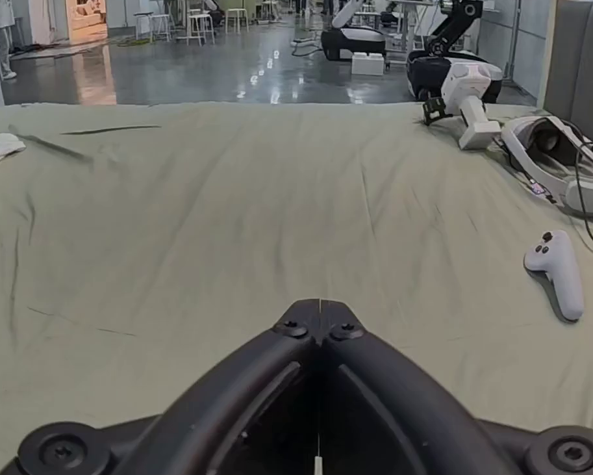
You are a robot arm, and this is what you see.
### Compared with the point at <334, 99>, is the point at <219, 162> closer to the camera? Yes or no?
yes

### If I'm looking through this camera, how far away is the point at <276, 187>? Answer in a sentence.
That's 0.590 m.

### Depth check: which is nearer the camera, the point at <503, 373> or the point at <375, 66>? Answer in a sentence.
The closer one is the point at <503, 373>.

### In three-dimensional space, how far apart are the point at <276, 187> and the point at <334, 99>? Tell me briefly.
approx 2.210 m

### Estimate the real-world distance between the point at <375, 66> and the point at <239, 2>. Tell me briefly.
About 4.006 m.

